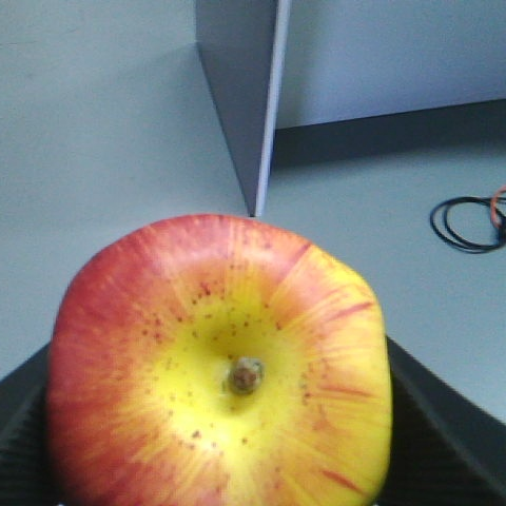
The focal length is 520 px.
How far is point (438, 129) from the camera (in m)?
1.58
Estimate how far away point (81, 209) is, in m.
1.35
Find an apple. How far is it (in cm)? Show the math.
Pixel: (219, 366)
Edge pixels: (50, 359), (387, 359)
Apparent size = 387 - 50 = 337 px
Physical size ≈ 6.0 cm
Depth = focal length · physical size / apparent size = 520 · 6.0 / 337 = 9.3 cm
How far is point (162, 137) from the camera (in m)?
1.51
